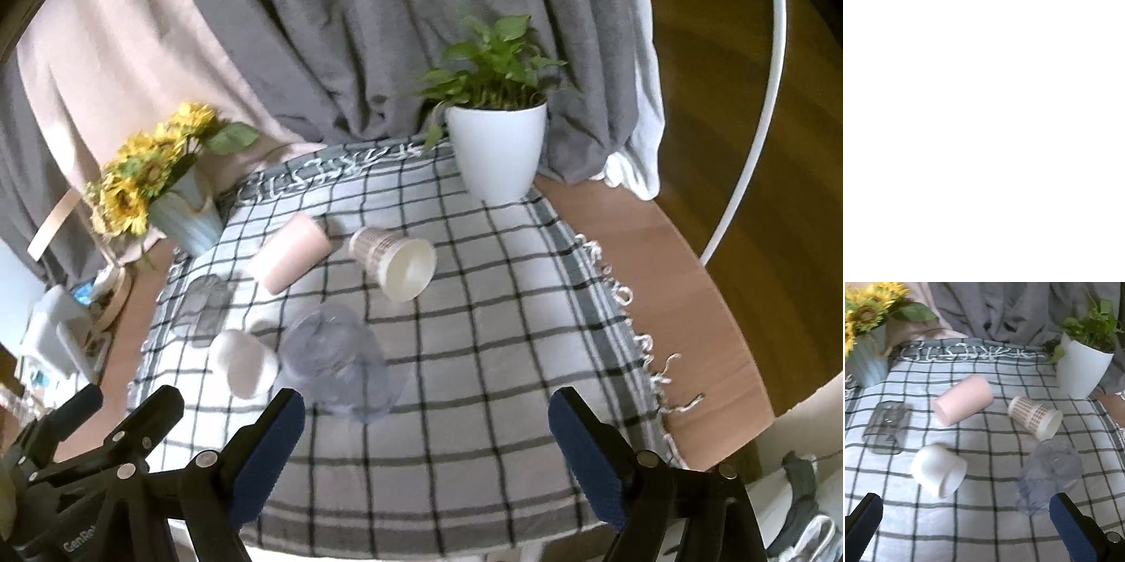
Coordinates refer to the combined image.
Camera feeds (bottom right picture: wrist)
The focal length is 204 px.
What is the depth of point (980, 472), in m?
0.345
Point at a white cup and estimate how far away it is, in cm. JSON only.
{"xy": [939, 469], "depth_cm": 27.3}
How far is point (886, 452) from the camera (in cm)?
36.4
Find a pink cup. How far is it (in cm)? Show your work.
Position in the image: (963, 400)
Edge pixels: (954, 385), (971, 415)
Size in the image = sqrt((971 - 954)^2 + (415 - 385)^2) = 34 px
Physical size ≈ 6.9 cm
Distance from the camera = focal length * physical size / size in the image = 204 * 6.9 / 34 = 41.4 cm
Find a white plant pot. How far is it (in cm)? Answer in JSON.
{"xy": [1081, 367], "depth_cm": 40.9}
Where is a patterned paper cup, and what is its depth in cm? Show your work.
Position in the image: (1035, 416)
Edge pixels: (1027, 431), (1040, 402)
Size in the image = sqrt((1040 - 1027)^2 + (431 - 402)^2) = 32 px
Physical size ≈ 6.0 cm
Distance from the camera = focal length * physical size / size in the image = 204 * 6.0 / 32 = 38.2 cm
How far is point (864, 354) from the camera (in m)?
0.409
